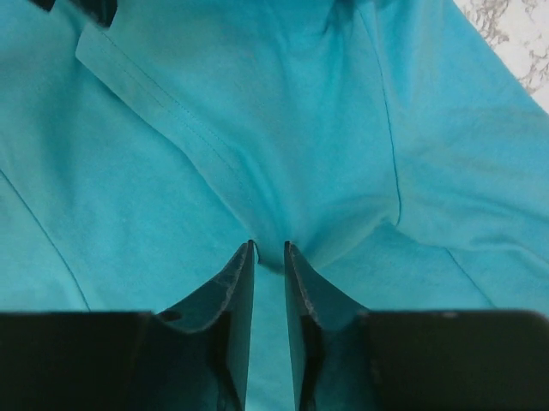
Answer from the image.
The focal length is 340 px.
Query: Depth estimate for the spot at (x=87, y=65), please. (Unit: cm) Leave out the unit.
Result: 17.5
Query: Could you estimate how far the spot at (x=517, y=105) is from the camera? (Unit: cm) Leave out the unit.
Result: 19.5
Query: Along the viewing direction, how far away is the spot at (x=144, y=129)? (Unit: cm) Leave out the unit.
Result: 17.8
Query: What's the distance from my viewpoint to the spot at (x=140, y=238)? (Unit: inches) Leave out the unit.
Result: 7.0
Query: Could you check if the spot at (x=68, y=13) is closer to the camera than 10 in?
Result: yes
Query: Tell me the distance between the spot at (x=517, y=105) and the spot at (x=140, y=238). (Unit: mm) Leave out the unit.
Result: 229
